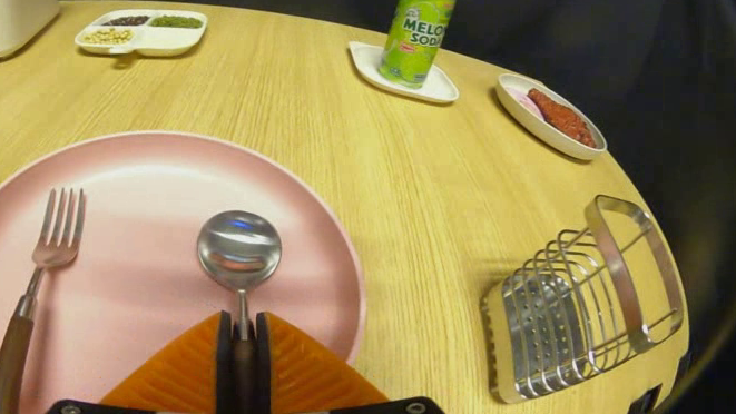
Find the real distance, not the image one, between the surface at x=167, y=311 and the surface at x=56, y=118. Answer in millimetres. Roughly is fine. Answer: 211
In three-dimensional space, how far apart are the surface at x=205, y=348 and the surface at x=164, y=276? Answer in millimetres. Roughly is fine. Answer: 68
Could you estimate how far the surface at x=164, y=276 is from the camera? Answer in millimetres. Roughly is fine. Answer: 155
